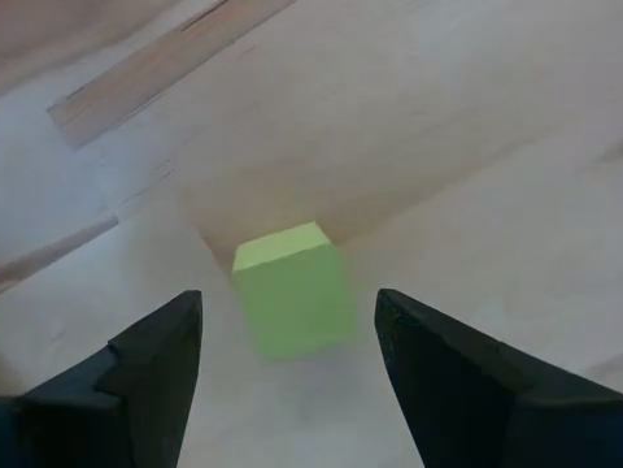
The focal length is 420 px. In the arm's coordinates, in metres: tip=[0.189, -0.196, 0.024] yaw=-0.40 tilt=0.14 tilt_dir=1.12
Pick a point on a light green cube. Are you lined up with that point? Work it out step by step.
Light green cube: at (291, 289)
Where the gripper would land: (292, 299)
Gap right in the image ≈ 0.000 m
Gap up in the image ≈ 0.003 m
Image right, in the arm's axes = (cos(yaw), sin(yaw)) = (cos(-0.40), sin(-0.40)) = (0.921, -0.389)
Image up, in the arm's axes = (-sin(yaw), cos(yaw)) = (0.389, 0.921)
Move = gap right × image right + gap up × image up = 0.000 × (0.921, -0.389) + 0.003 × (0.389, 0.921) = (0.001, 0.003) m
Target = tip + move = (0.189, -0.196) + (0.001, 0.003) = (0.190, -0.193) m
Length of the move = √(0.001² + 0.003²) = 0.003 m
Lined up (within 0.02 m)? 0.003 < 0.02, so yes
